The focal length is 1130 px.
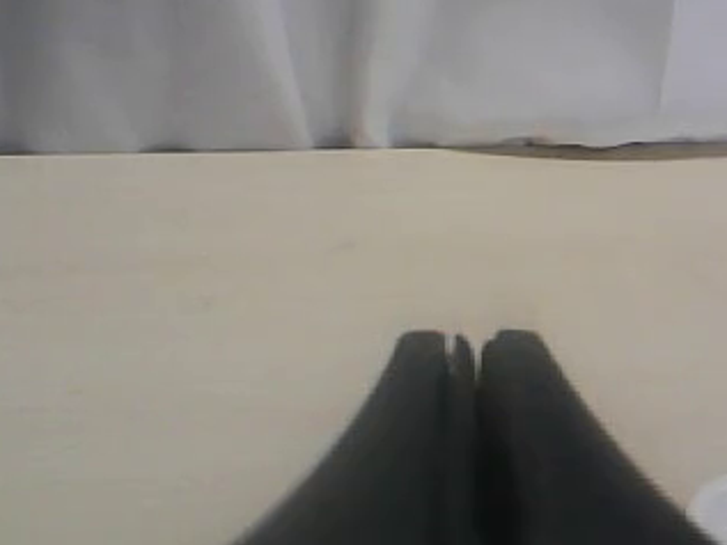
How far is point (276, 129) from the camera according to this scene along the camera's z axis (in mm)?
688

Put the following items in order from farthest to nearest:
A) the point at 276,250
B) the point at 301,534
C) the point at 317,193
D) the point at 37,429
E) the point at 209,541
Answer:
the point at 317,193 > the point at 276,250 > the point at 37,429 > the point at 209,541 > the point at 301,534

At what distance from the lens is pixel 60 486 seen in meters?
0.45

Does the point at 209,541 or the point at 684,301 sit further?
the point at 684,301

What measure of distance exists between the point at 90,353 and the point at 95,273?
72mm

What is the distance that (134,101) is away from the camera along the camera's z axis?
2.234ft

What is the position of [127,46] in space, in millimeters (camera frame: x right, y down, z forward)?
(-135, -131, 661)

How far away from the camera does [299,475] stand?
17.44 inches

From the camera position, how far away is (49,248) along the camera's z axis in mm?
605

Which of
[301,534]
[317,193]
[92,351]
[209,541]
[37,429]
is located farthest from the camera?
[317,193]

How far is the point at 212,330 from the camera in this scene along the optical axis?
0.53 metres

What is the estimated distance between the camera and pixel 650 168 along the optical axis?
0.67 m

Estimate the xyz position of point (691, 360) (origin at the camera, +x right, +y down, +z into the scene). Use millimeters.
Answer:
(146, 40, 498)

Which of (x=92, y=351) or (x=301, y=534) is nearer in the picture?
(x=301, y=534)

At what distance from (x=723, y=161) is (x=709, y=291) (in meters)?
0.16

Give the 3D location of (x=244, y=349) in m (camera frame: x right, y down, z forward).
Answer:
(-0.053, 0.034, 0.520)

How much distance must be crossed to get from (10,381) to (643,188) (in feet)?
1.16

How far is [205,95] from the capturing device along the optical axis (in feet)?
2.23

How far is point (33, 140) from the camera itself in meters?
0.69

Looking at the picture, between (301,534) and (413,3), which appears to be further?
(413,3)

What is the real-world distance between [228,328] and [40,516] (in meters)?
0.13

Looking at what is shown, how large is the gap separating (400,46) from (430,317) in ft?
0.64

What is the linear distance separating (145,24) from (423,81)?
163 mm
